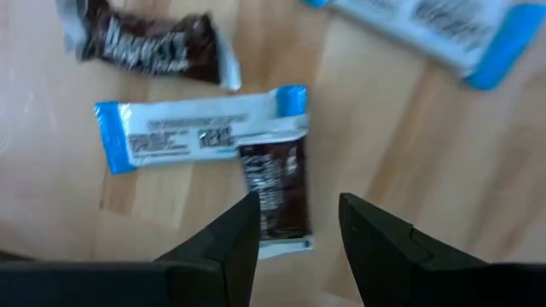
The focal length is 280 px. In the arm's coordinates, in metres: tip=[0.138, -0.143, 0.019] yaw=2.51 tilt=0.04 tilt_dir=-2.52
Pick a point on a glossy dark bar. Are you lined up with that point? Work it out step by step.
Glossy dark bar: pixel (275, 189)
Spot straight below the gripper: (296, 180)
Offset right in the picture ≈ -0.010 m
Offset up in the picture ≈ -0.005 m
Picture right, in the arm's axes = (cos(yaw), sin(yaw)) = (cos(2.51), sin(2.51)) = (-0.807, 0.590)
Picture up, in the arm's axes = (-sin(yaw), cos(yaw)) = (-0.590, -0.807)
Move = offset right · picture right + offset up · picture up = -0.010 · (-0.807, 0.590) + (-0.005) · (-0.590, -0.807) = (0.011, -0.002) m
Goal = tip + move = (0.138, -0.143) + (0.011, -0.002) = (0.149, -0.145) m
Length of the move = √(0.011² + (-0.002)²) = 0.011 m
Lined up (within 0.02 m)? 0.011 < 0.02, so yes
